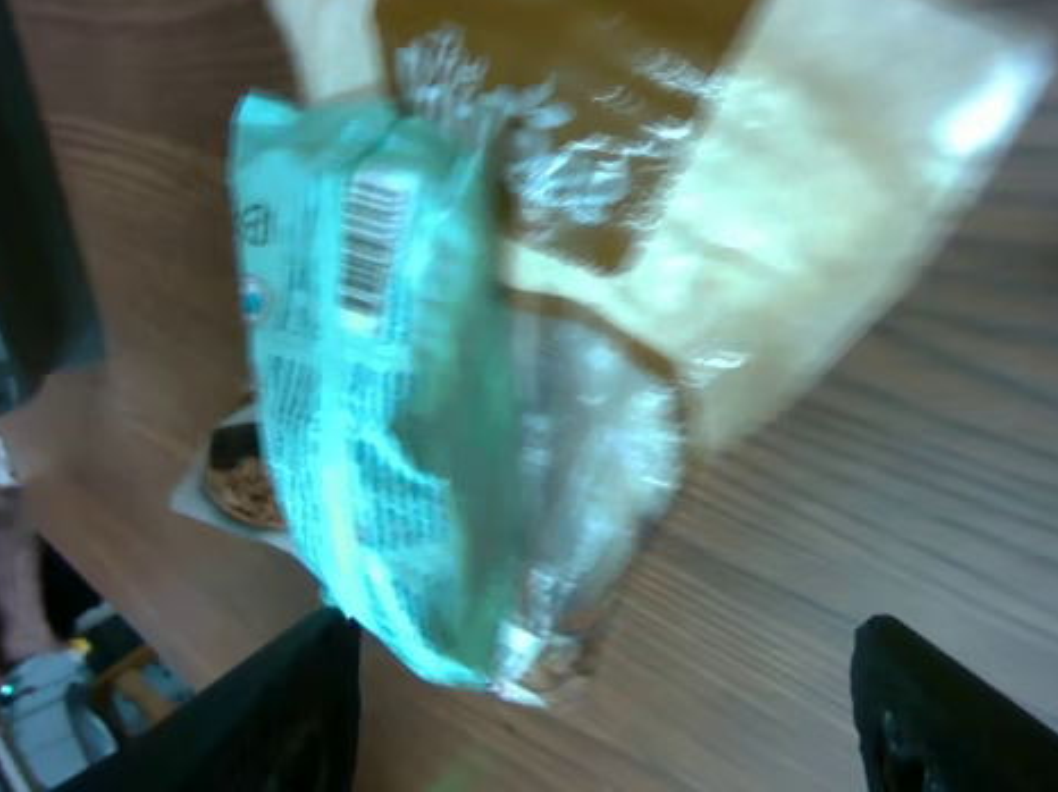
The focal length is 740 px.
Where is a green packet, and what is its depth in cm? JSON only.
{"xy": [375, 314], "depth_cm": 13.6}
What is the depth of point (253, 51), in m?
0.230
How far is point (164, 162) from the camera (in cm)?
29.1
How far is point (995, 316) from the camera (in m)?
0.127
